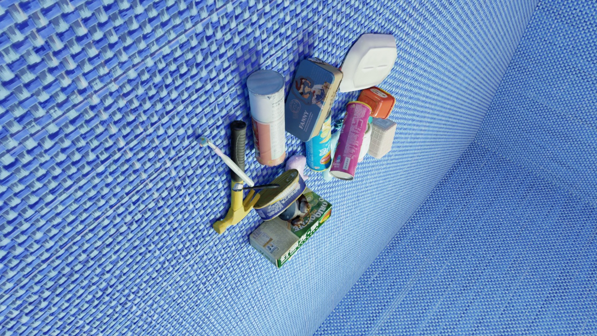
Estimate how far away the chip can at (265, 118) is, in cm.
87.0
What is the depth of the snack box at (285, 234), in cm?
123.4
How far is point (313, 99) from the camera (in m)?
0.908
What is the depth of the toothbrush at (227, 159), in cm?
84.8
